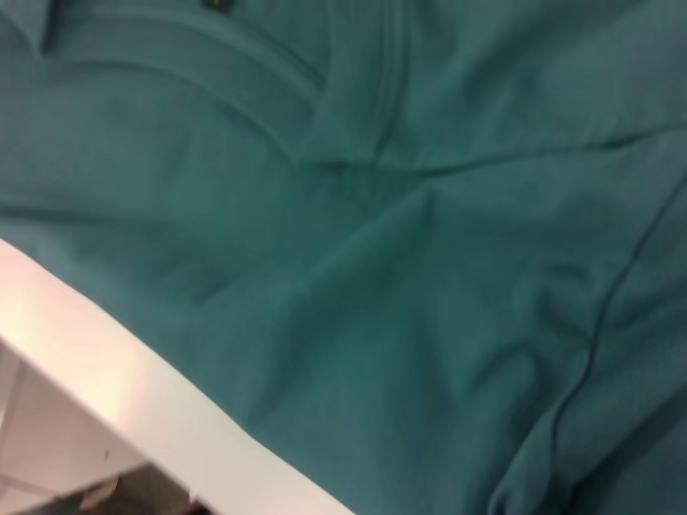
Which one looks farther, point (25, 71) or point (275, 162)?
point (25, 71)

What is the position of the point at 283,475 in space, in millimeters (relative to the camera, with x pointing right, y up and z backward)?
(-27, -90, -272)

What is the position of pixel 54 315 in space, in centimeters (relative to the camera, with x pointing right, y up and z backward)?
(-15.3, -2.9, -34.1)

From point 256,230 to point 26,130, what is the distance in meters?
0.141

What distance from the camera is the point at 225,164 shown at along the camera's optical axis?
0.951 feet

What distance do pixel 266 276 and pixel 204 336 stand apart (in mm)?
36

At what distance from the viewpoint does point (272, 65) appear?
0.919ft

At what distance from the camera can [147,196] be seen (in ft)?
1.005

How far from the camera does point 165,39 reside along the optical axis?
0.306 m

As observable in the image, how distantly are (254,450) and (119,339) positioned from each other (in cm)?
9.2

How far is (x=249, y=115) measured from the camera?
0.924ft

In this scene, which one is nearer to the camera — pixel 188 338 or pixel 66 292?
pixel 188 338

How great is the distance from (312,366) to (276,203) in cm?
7.1

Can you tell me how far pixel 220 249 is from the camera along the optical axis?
290mm

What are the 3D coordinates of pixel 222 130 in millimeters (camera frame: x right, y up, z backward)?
(-57, 58, -292)

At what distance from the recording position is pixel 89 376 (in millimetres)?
328

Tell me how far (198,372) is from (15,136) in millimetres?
161

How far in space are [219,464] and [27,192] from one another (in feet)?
0.549

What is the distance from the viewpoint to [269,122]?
278mm

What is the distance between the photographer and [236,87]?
11.20 inches
